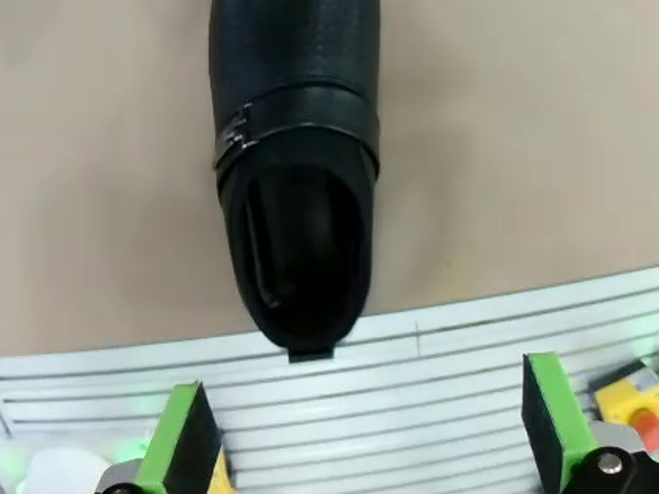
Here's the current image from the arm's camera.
<question>How much further from the lens than the surface at <44, 156> is the surface at <322, 446>? Reply in plain English.</question>
<answer>0.275m farther.</answer>
<question>Pick the farther one: the surface at <209, 314> or the surface at <237, 397>. Reply in plain English.</question>
<answer>My answer is the surface at <237, 397>.</answer>
<question>How far away from the viewer does the surface at <145, 43> sit? Reply in plain English.</question>
<answer>The depth is 0.308m.</answer>
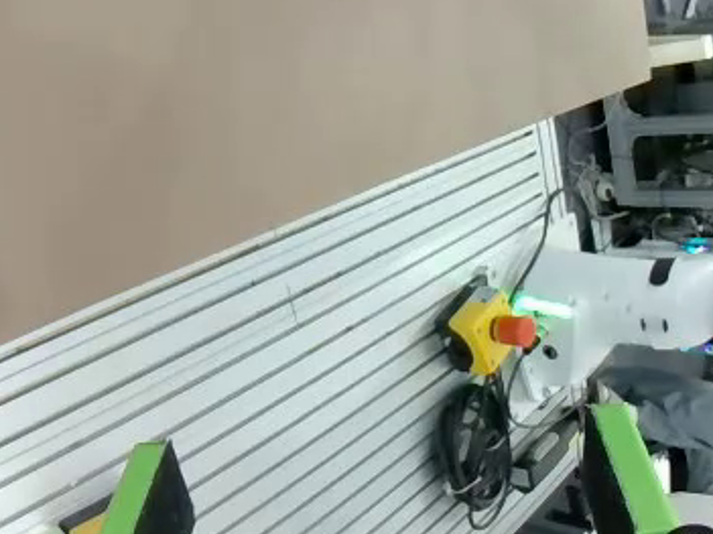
<question>How much further from the lens than the surface at <37, 317> is the surface at <512, 409>? Reply in plain English.</question>
<answer>0.580m farther.</answer>
<question>Pick the farther one: the surface at <435, 252> or the surface at <313, 61>. Reply in plain English.</question>
<answer>My answer is the surface at <435, 252>.</answer>
<question>How far away from the viewer does the surface at <208, 31> sit? Reply in plain English.</question>
<answer>The depth is 0.454m.</answer>
